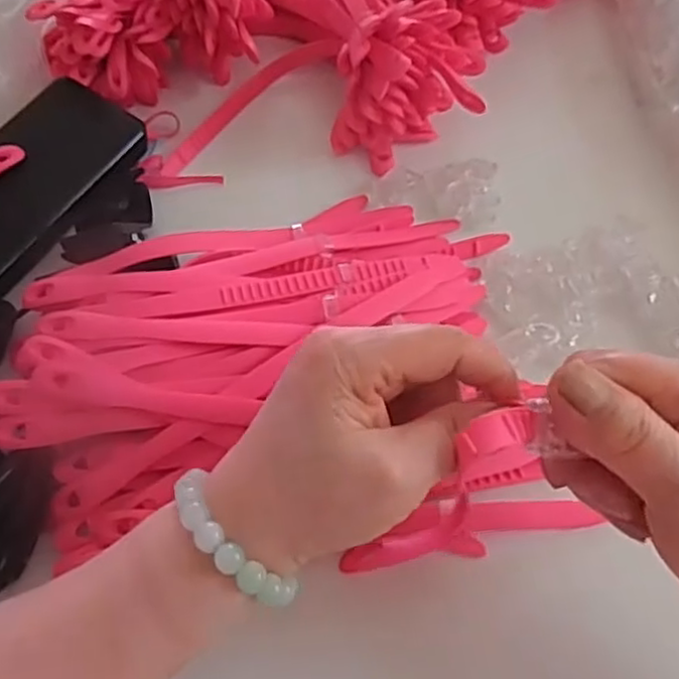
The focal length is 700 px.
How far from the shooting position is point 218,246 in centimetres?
37.5

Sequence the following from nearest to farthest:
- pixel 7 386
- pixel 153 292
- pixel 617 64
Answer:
1. pixel 7 386
2. pixel 153 292
3. pixel 617 64

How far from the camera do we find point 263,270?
1.203ft

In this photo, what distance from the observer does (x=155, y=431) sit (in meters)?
0.320

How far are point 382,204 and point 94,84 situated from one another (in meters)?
0.212

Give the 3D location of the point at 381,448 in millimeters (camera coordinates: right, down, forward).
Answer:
(12, 34, 227)

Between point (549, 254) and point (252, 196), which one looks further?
point (252, 196)

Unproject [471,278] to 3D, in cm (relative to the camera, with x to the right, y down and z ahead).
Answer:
(7.1, -3.4, 39.5)

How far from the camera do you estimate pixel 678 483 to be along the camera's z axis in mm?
221

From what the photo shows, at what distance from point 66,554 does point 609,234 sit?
331mm

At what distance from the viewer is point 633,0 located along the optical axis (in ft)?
1.645

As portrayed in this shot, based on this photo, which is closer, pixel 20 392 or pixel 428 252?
pixel 20 392

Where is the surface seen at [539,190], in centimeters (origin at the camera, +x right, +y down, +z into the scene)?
(11.4, -8.7, 42.3)

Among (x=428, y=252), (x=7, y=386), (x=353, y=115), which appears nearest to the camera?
(x=7, y=386)

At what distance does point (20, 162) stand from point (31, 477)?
0.658 ft

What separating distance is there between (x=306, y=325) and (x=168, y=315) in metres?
0.069

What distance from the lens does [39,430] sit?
0.307m

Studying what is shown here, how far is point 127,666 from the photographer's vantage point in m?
0.222

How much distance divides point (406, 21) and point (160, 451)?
29.4 cm

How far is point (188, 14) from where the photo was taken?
451 millimetres

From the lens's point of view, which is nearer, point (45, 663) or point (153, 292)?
point (45, 663)

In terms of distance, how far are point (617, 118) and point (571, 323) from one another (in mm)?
176

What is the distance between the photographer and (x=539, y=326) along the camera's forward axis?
1.243 ft
